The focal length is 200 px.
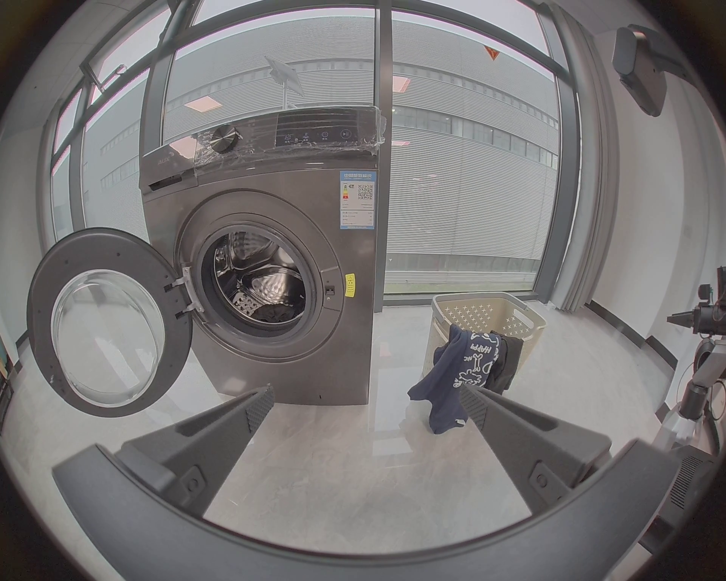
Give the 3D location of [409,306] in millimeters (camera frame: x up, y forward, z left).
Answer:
(-105, 1284, -306)

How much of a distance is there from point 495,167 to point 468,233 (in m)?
0.486

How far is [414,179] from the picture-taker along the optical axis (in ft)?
3.352

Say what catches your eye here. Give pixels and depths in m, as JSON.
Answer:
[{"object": "drum", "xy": [259, 277], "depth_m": 0.718}]

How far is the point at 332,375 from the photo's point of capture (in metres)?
0.549

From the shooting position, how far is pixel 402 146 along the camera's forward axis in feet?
3.065

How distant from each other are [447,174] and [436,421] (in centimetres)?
123.9

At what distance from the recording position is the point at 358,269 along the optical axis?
0.409m

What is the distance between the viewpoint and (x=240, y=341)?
494mm

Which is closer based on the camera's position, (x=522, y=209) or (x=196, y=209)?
(x=196, y=209)

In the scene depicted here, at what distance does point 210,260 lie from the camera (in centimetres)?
43.4

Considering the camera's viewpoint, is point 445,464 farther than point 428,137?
No

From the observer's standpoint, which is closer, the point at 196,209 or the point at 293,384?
the point at 196,209

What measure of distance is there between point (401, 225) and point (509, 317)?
2.532 feet

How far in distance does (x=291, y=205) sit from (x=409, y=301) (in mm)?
1050

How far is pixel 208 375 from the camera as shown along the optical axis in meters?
0.558

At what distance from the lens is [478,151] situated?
0.948 meters

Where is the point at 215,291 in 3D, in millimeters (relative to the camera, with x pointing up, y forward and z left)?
(-4, 473, 416)
